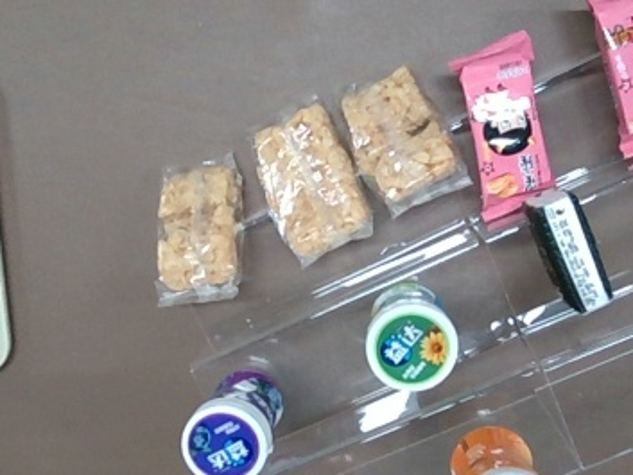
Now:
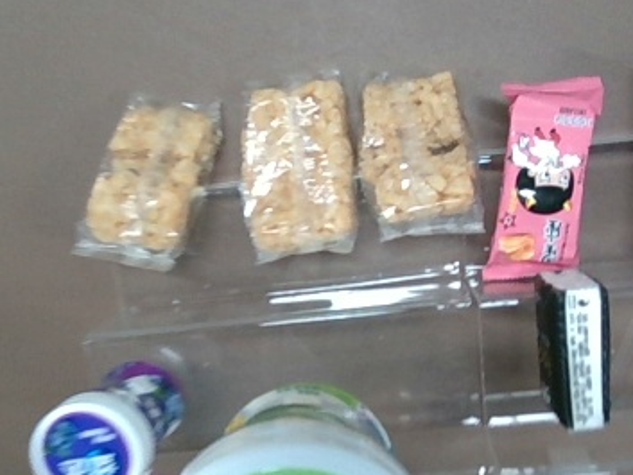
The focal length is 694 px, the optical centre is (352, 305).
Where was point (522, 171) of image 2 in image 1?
[486, 125]
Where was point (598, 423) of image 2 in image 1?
[604, 301]
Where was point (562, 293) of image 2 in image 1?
[541, 209]
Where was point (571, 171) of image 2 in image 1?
[525, 112]
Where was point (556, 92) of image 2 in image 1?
[492, 54]
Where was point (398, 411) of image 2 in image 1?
hidden
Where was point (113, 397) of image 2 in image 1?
[228, 398]
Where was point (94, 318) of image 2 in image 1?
[188, 354]
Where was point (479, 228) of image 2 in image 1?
[468, 182]
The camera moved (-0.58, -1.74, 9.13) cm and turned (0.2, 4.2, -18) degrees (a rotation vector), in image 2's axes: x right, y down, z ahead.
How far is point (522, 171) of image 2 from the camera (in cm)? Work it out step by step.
Match in image 1: (486, 125)
Lens distortion: small
Corrected for the turn = (486, 125) rotated by (-0.2, -4.2, 18) degrees = (482, 172)
Parallax in x = 482 − 522 = -40 px
Pixels from centre = 482 − 352 = 130 px
Depth = (focal length × move right − pixels from centre × move ahead) ÷ parallax = (694 × (-0.58) − 130 × 9.13) ÷ (-40) = (-402.52 − 1186.9) ÷ (-40) = -1589.42 ÷ (-40) = 39.7 cm
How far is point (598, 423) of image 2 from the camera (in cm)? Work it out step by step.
Match in image 1: (604, 301)
Lens distortion: small
Corrected for the turn = (604, 301) rotated by (-0.2, -4.2, 18) degrees = (538, 372)
Parallax in x = 538 − 598 = -60 px
Pixels from centre = 538 − 352 = 186 px
Depth = (focal length × move right − pixels from centre × move ahead) ÷ parallax = (694 × (-0.58) − 186 × 9.13) ÷ (-60) = (-402.52 − 1698.18) ÷ (-60) = -2100.7 ÷ (-60) = 35.0 cm
